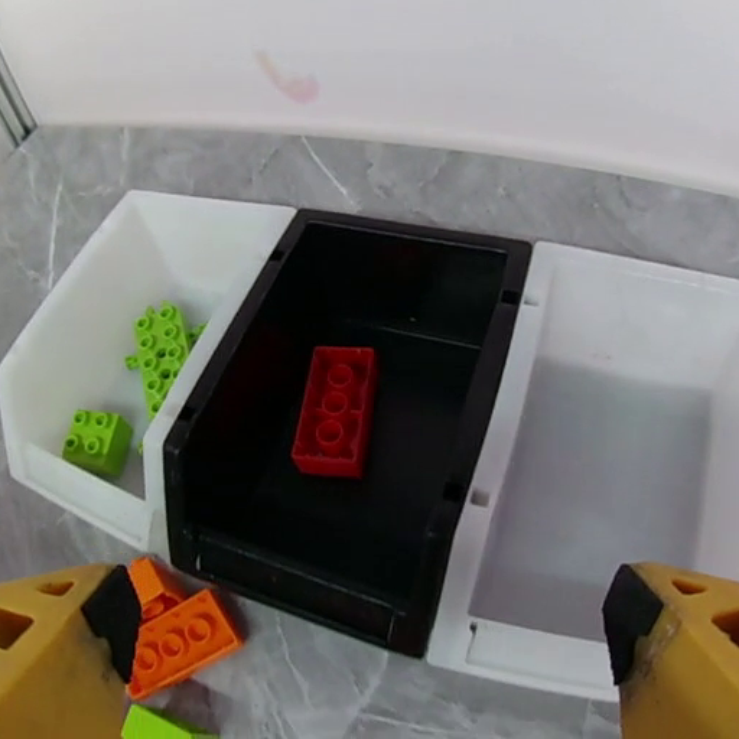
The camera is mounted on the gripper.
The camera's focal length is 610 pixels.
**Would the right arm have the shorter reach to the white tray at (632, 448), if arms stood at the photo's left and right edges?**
Yes.

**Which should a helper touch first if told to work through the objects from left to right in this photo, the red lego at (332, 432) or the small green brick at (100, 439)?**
The small green brick.

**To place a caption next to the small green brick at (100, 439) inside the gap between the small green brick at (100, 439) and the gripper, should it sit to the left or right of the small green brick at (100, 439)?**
Right.

